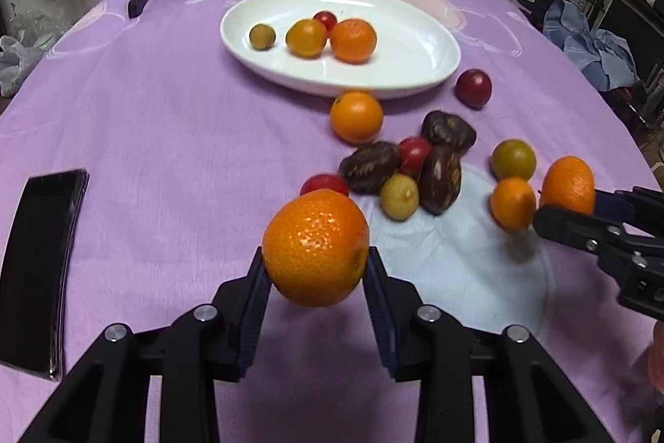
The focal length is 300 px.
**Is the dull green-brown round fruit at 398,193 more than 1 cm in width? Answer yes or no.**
Yes.

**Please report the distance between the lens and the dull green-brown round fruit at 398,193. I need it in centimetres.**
Around 18.0 cm.

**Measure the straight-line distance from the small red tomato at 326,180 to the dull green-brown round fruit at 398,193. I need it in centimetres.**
Around 4.5 cm.

